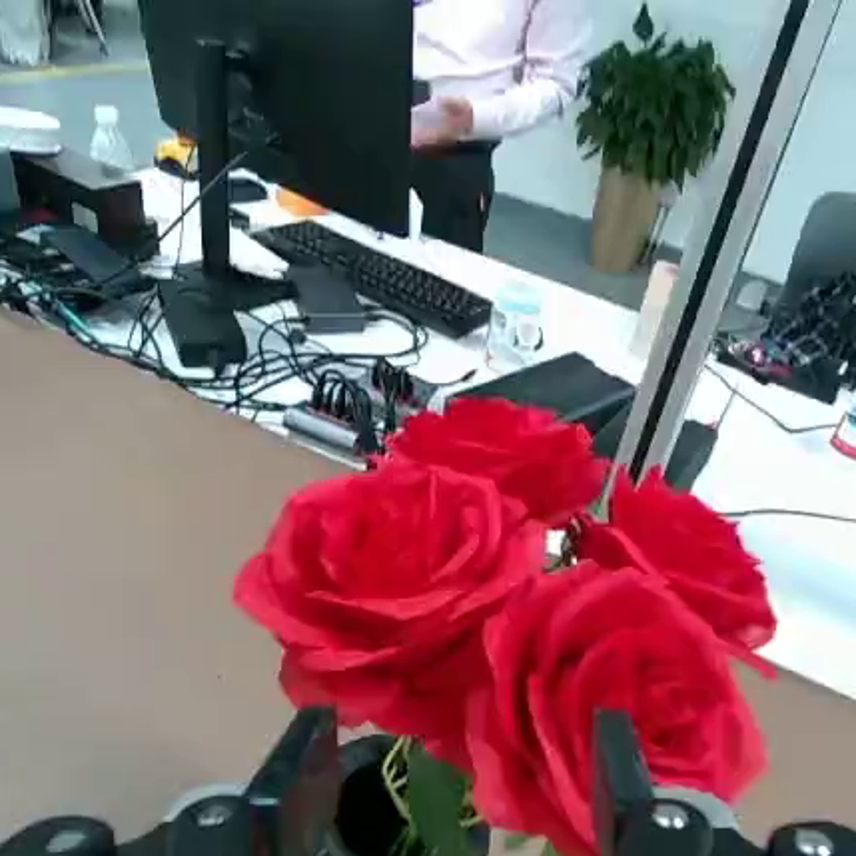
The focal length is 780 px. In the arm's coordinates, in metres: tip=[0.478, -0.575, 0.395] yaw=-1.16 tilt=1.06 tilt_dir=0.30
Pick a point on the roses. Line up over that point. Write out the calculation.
Roses: pixel (505, 599)
Spot straight below the gripper: below the picture
Offset right in the picture ≈ 0.009 m
Offset up in the picture ≈ 0.054 m
Picture right, in the arm's axes = (cos(yaw), sin(yaw)) = (cos(-1.16), sin(-1.16)) = (0.399, -0.917)
Picture up, in the arm's axes = (-sin(yaw), cos(yaw)) = (0.917, 0.399)
Move = offset right * picture right + offset up * picture up = 0.009 * (0.399, -0.917) + 0.054 * (0.917, 0.399) = (0.053, 0.013) m
Goal = tip + move = (0.478, -0.575) + (0.053, 0.013) = (0.531, -0.562) m
Length of the move = sqrt(0.053^2 + 0.013^2) = 0.055 m
Lined up before the move (within 0.02 m)? 0.055 >= 0.02, so no
